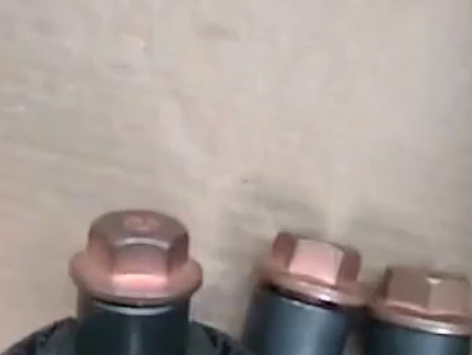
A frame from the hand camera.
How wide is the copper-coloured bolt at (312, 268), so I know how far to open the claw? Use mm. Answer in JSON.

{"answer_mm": 12}

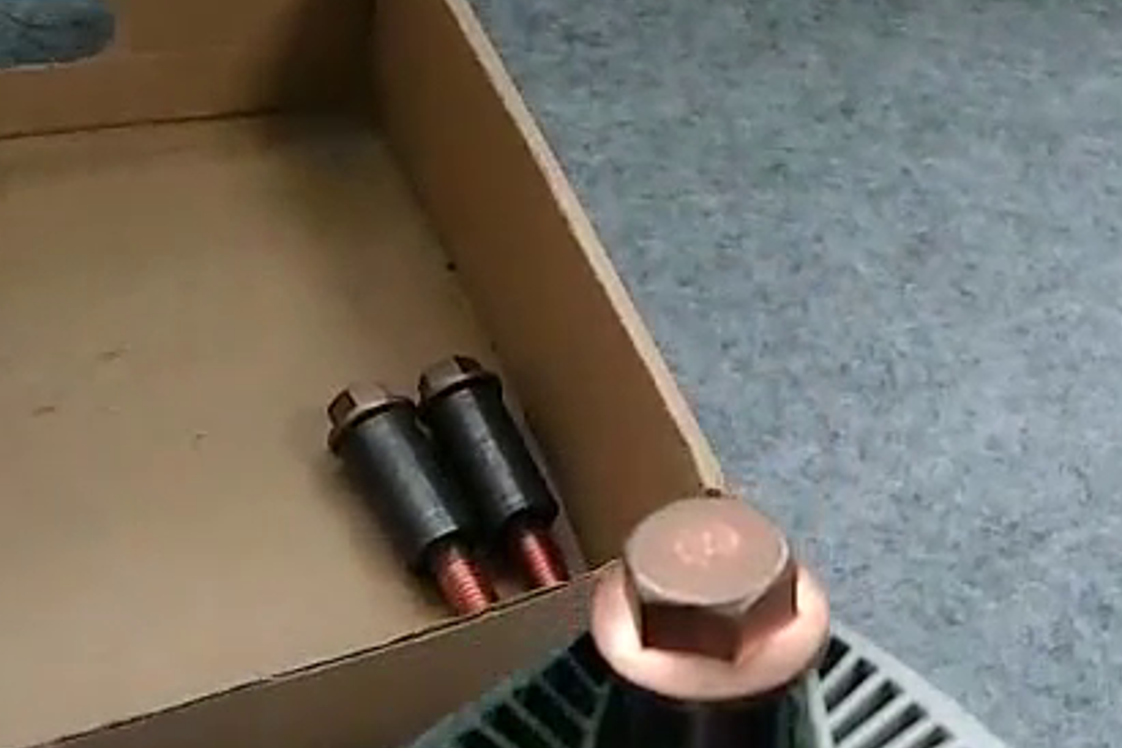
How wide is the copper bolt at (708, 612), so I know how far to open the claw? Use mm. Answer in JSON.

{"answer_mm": 19}

